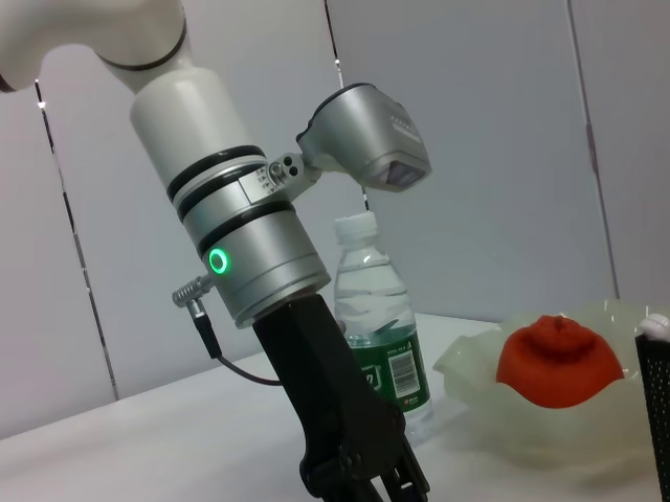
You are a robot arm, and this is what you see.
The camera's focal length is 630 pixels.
Compared with the surface at 566,426, the surface at 620,91 is farther from the lens by 7.0 inches.
Compared with the surface at 324,423, the surface at 491,104 is farther from the lens by 15.0 inches.
Compared with the surface at 546,305, the surface at 350,67 is farther from the lens by 8.3 inches.
The camera sees the surface at 82,292 at a depth of 31.4 inches.
Measured point to point, the surface at 82,292 and the surface at 324,423 are 22.6 inches apart.
The vector from the surface at 546,305 to the surface at 566,426 has a length of 13.0 inches.
